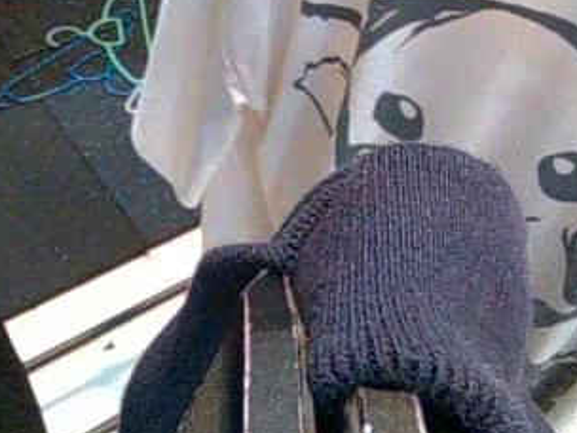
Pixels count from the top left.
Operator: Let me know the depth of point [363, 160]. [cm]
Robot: approx. 11.1 cm
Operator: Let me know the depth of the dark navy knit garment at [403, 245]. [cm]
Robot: approx. 9.0 cm
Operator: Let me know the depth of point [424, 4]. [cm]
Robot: approx. 39.1 cm
